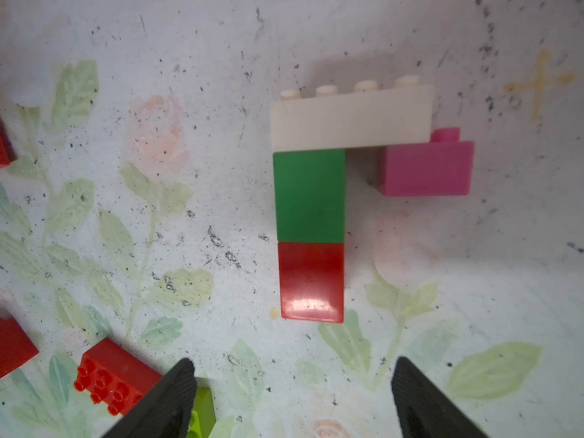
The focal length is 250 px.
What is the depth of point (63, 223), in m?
0.185
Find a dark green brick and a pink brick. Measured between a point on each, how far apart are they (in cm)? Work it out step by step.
Dark green brick: pixel (308, 172), depth ≈ 10.6 cm
Pink brick: pixel (422, 169), depth ≈ 9.7 cm
Offset across the image ≈ 4.5 cm
Depth offset = 10.6 − 9.7 = 0.9 cm
Distance = √(offset across the image² + depth offset²) = √(4.5² + 0.9²) = 4.6 cm
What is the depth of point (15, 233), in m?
0.198
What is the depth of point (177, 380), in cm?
8.1
